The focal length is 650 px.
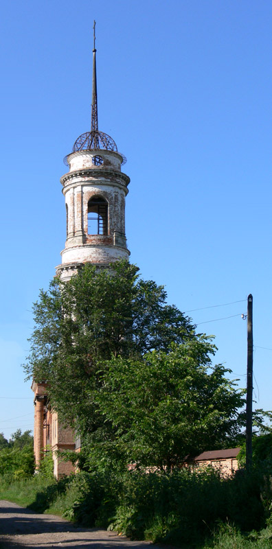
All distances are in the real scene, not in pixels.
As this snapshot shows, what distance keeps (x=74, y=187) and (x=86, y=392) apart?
15918 mm

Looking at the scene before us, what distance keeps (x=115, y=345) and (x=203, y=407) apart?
905 cm

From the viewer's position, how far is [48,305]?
32.8m

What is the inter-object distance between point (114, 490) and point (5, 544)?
4226mm

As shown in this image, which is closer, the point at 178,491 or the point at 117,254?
the point at 178,491

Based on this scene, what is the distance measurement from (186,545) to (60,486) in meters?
15.2

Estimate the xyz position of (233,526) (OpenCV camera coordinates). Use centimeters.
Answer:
(203, 524, 1352)

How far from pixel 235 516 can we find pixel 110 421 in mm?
15931

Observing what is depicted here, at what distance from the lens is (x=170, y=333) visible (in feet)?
107

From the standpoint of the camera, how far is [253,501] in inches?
545

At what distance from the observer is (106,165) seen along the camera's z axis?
135 feet

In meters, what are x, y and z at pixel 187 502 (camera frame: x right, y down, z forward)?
(1.15, 5.15, 14.67)

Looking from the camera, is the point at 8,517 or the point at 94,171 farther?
the point at 94,171

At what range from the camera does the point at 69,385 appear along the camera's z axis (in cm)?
2995

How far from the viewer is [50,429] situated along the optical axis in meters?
46.2

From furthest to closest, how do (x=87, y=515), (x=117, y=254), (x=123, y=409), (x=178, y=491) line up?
(x=117, y=254) > (x=123, y=409) > (x=87, y=515) > (x=178, y=491)

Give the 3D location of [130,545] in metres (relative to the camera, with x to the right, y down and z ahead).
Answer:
(-0.14, 6.36, 15.27)

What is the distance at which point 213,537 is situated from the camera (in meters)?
13.5

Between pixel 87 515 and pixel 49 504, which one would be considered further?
pixel 49 504

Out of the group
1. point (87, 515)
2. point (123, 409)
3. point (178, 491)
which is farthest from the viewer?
point (123, 409)

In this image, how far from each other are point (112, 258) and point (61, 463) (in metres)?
12.3

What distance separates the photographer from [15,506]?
103 ft

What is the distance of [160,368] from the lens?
79.9 feet
